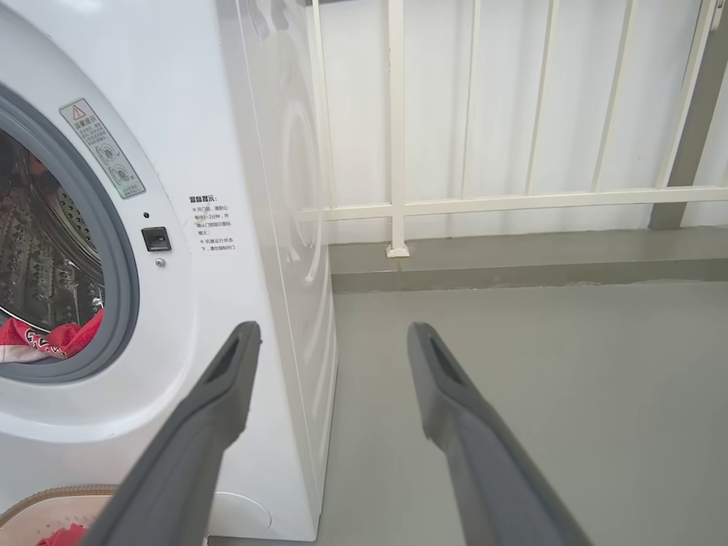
Operator: What is the distance between the camera and the spot at (x=660, y=519)? Give it in inches. No need to be exact.
Robot: 21in.
Operator: Would you say the spot at (x=301, y=251) or the spot at (x=327, y=123) is farther from the camera?
Robot: The spot at (x=327, y=123).
Operator: Can you tell me whether the spot at (x=420, y=280) or the spot at (x=271, y=77) is closer to the camera?
Robot: The spot at (x=271, y=77).
Operator: Is the spot at (x=509, y=346) less than 19in out from the lens? (Y/N)
Robot: N.
Operator: Range to the spot at (x=400, y=74)? Give it in inches. No need to be exact.
Robot: 44in.
Operator: how far between the spot at (x=271, y=77) and the spot at (x=420, y=280)
Give it in inches. No need to be exact.
Robot: 36in.
